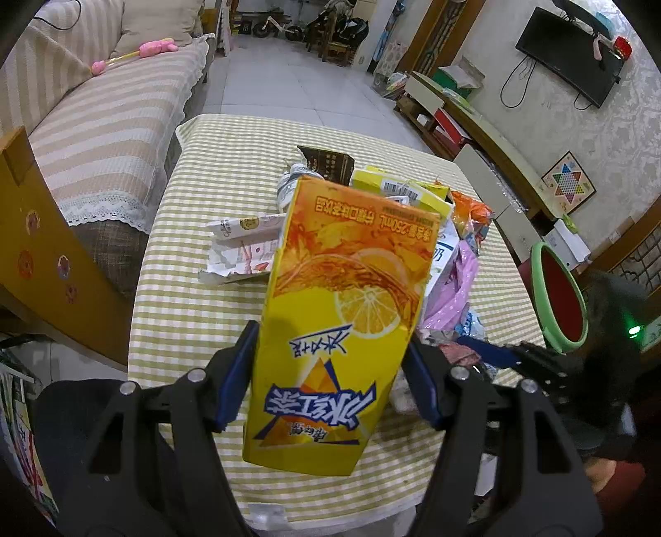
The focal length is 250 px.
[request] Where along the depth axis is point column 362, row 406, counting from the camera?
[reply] ~8.3 cm
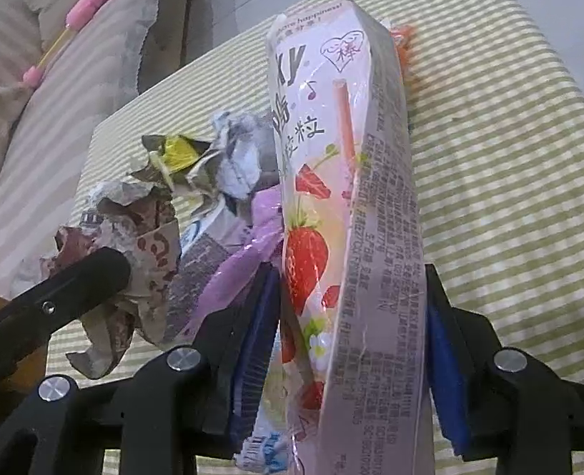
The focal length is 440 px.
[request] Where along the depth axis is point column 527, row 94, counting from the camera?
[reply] ~24.9 cm
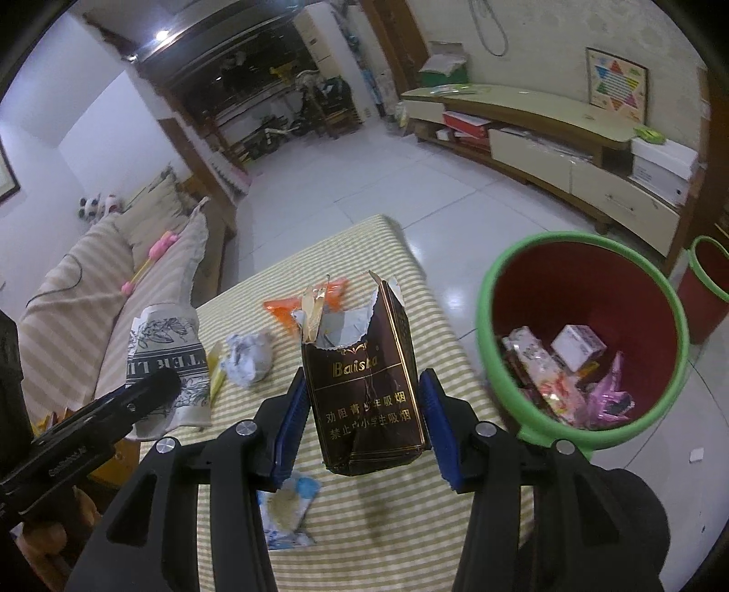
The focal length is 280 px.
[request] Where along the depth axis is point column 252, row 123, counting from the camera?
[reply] ~351.4 cm
